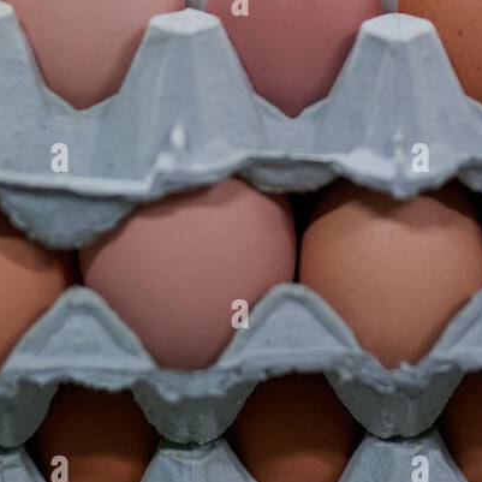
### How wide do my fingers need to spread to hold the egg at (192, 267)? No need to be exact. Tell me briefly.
About 0.04 m, judging by the image.

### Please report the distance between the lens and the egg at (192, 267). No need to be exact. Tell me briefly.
0.59 m, roughly.

